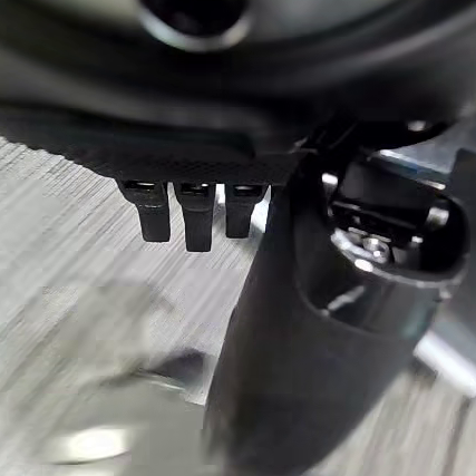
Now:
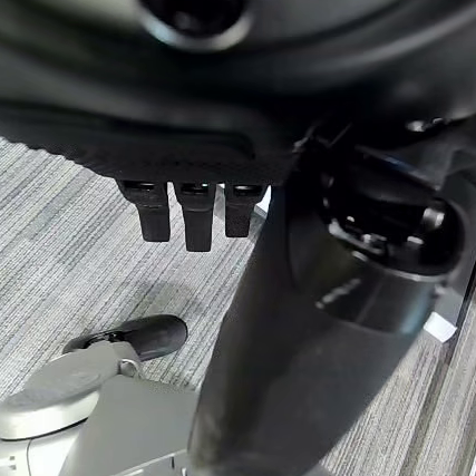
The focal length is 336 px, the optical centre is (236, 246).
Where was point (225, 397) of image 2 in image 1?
on the gripper
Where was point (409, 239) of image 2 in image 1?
on the gripper
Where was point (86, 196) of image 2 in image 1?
[148, 248]
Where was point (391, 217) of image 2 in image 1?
on the gripper
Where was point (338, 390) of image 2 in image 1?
on the gripper
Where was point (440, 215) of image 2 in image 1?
on the gripper
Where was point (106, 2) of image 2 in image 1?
on the gripper
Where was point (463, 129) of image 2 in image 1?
on the gripper
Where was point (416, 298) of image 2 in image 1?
on the gripper
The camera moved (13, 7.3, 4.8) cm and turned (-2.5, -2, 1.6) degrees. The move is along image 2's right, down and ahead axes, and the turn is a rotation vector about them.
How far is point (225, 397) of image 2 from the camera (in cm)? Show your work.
Same point in image 1: it moves with the camera, so can't triangulate
Depth by eye ~ 9.2 cm
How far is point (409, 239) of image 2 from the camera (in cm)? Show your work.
Same point in image 1: it moves with the camera, so can't triangulate
Depth by eye ~ 6.7 cm
